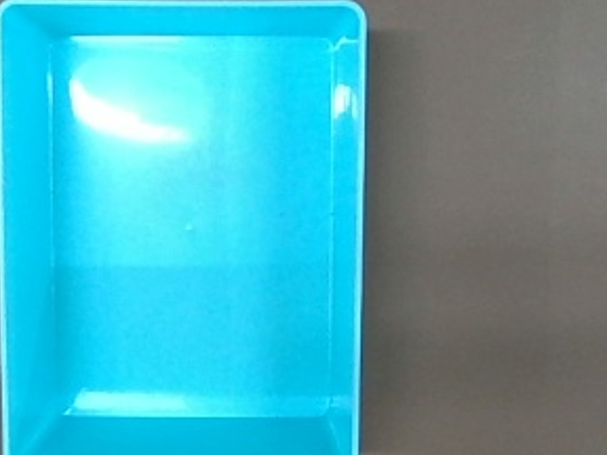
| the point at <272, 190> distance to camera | 25.2 in. |
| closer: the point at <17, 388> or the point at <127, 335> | The point at <17, 388>. |
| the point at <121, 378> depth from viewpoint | 25.5 in. |
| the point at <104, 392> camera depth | 25.5 in. |
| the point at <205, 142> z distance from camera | 24.9 in. |
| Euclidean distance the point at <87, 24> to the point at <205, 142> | 4.9 in. |
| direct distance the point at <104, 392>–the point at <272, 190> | 8.3 in. |
